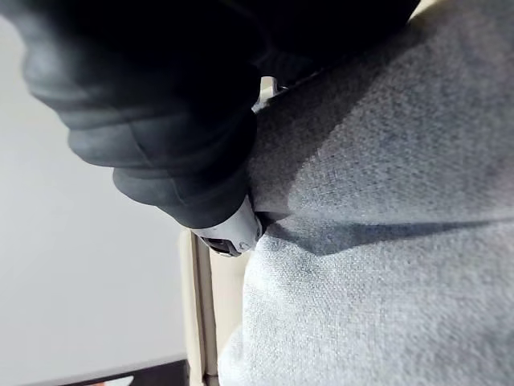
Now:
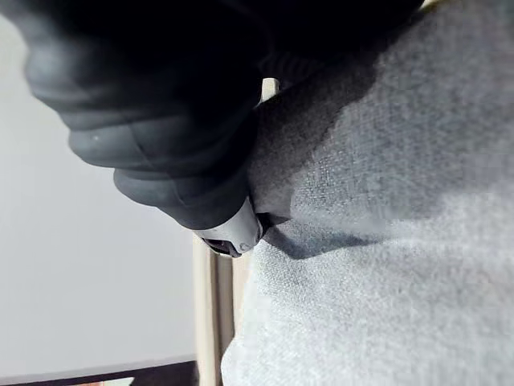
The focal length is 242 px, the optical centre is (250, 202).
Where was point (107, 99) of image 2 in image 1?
on the gripper
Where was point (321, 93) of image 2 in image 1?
on the gripper
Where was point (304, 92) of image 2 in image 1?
on the gripper
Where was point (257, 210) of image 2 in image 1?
on the gripper
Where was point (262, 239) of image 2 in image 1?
on the gripper
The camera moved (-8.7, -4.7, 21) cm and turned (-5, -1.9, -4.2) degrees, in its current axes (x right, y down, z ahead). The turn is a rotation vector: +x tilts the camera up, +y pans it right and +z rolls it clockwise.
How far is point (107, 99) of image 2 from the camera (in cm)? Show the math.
In image 1: it moves with the camera, so can't triangulate
Depth by eye ~ 3.9 cm
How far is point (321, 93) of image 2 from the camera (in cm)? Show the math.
In image 1: it moves with the camera, so can't triangulate
Depth by eye ~ 6.1 cm
